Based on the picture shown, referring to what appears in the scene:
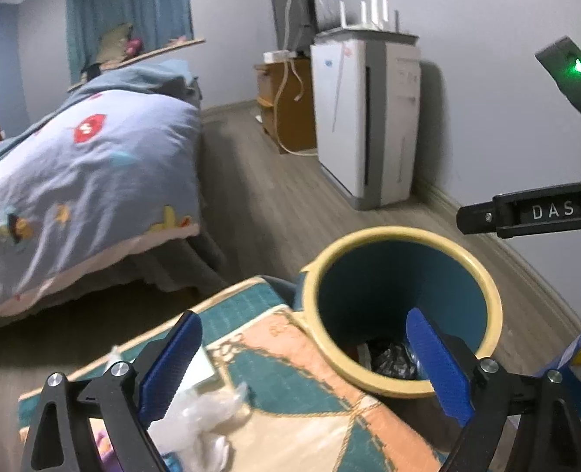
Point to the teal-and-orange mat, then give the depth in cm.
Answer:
(305,443), 20.4 cm

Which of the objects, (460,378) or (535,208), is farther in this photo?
(535,208)

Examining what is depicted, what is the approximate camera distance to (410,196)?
0.950 meters

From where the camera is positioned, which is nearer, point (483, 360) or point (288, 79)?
point (483, 360)

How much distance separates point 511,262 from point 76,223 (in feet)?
3.377

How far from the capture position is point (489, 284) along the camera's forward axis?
28.1 centimetres

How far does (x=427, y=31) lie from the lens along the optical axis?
0.590 metres

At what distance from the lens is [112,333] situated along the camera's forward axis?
1.907 ft

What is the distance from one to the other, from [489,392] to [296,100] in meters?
1.359

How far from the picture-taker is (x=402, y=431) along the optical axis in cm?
19.3

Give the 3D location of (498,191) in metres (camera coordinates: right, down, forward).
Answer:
(0.577, -0.128, 0.576)

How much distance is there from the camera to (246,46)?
229.5cm

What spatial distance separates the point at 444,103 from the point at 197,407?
0.946m

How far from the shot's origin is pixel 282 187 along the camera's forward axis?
1.092 m

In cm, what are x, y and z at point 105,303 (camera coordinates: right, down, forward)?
(-57.3, 20.4, 66.4)

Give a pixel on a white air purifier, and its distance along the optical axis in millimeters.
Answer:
(366, 121), 715 millimeters

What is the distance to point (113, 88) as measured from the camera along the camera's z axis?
0.472 m

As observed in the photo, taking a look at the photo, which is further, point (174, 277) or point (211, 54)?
point (211, 54)

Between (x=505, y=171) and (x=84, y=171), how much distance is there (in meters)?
0.946

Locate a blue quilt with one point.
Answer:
(66,177)
